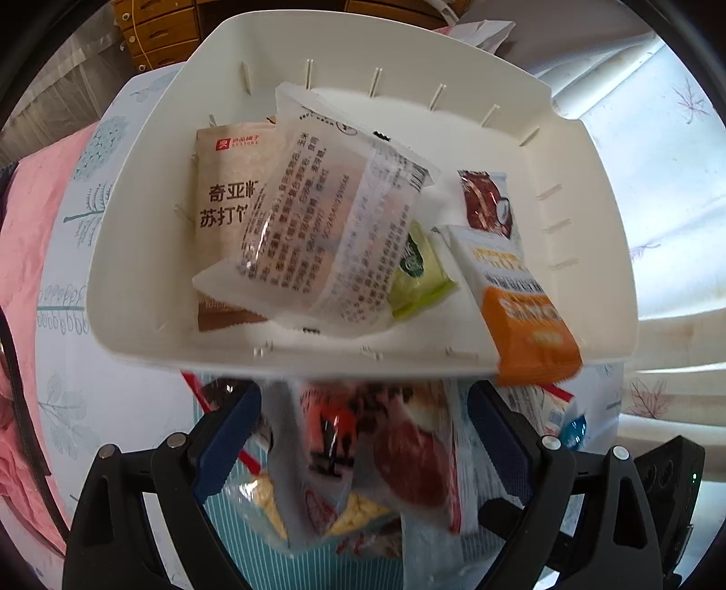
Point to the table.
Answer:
(68, 363)

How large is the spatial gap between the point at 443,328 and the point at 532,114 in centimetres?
24.3

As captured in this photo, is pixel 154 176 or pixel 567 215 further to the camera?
pixel 567 215

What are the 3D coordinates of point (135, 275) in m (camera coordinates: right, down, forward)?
(-0.104, -0.015, 0.097)

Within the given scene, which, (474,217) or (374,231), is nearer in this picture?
(374,231)

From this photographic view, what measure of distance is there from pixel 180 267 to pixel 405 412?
5.72 inches

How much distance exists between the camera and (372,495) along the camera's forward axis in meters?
0.092

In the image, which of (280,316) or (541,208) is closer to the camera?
(280,316)

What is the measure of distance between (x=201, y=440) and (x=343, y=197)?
0.358 ft

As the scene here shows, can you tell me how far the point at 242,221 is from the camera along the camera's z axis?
0.141 meters

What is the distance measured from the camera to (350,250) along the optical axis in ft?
0.397

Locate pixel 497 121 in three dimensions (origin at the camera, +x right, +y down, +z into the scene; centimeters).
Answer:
(14.1, -19.3, 21.6)

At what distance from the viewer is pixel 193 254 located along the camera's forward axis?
0.470 feet

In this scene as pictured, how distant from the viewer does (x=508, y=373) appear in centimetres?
9.5

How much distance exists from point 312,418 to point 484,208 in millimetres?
191

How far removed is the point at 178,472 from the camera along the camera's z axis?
0.054 metres

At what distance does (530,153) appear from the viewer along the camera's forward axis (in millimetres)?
229

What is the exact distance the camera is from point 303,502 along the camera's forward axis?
0.289 ft
